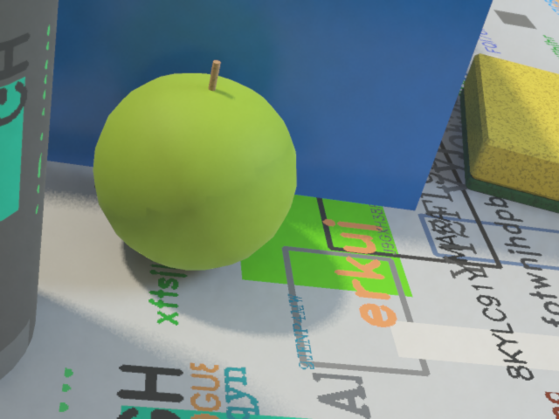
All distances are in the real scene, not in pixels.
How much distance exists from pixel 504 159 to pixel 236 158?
166 millimetres

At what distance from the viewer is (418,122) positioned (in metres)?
0.35

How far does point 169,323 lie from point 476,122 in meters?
0.20

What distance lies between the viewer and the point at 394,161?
0.36 m

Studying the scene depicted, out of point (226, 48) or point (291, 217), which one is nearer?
point (226, 48)

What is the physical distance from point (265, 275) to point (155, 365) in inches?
2.54

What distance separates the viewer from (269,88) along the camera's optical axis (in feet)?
1.11

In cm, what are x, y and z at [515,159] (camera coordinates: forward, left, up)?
(39.2, -10.8, 2.3)

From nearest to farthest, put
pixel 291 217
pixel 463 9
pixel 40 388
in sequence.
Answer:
pixel 40 388
pixel 463 9
pixel 291 217

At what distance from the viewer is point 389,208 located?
0.38 m

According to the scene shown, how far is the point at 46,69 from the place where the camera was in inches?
8.16

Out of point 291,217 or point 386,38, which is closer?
point 386,38

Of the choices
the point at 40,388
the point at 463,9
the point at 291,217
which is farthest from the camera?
the point at 291,217

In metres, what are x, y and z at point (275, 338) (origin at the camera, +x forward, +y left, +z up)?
(0.294, 0.001, -0.044)

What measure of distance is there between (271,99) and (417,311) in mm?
101

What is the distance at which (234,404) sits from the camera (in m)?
0.27

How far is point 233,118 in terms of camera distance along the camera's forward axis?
28.0 centimetres

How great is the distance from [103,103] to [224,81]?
2.54 inches

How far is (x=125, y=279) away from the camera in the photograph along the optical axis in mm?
302

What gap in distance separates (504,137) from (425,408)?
0.16 metres

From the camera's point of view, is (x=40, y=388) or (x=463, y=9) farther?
(x=463, y=9)

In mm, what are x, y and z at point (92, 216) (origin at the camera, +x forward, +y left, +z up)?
(328, 72, -2)

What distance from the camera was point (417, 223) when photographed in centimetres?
37.2
